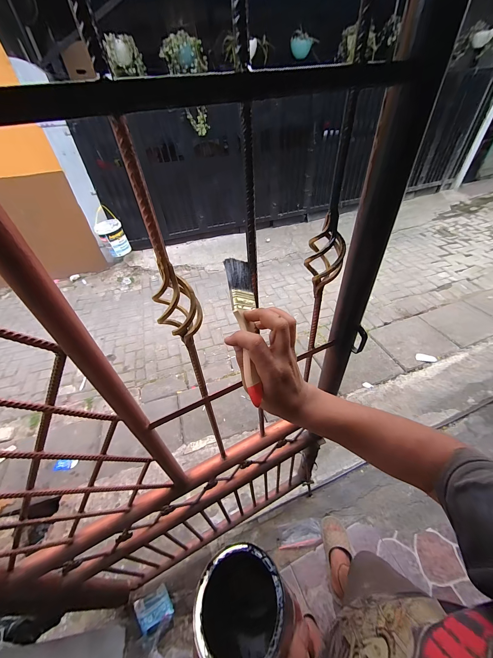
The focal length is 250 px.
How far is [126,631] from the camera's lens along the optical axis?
39.52 inches

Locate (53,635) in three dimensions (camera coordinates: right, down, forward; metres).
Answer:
(-0.788, 1.246, 1.011)

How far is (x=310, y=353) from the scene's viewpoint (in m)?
0.532

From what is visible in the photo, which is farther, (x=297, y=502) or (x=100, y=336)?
(x=100, y=336)

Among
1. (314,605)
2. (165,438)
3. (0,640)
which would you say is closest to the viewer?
(0,640)

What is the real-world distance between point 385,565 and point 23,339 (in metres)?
0.892

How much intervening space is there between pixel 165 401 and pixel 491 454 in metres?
2.041

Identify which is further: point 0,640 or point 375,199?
point 0,640

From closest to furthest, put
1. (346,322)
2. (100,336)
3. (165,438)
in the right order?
(346,322), (165,438), (100,336)

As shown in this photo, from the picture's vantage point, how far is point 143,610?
1.022 meters

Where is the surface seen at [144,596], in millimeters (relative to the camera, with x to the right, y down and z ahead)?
(-432, 1132, 1053)

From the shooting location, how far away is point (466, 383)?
5.566 feet

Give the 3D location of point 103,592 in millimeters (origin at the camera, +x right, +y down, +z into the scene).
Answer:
(-505, 929, 876)

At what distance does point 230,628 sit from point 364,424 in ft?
1.377

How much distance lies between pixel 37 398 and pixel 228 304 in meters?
1.901

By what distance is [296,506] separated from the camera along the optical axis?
1.224 metres

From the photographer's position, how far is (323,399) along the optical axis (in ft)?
1.035

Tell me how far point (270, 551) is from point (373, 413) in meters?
1.151

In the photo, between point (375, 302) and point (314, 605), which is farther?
point (375, 302)

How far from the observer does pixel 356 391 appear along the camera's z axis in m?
1.855

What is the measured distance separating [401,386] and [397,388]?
0.129 ft

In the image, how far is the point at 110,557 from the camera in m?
0.703

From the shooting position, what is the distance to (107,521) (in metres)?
0.566
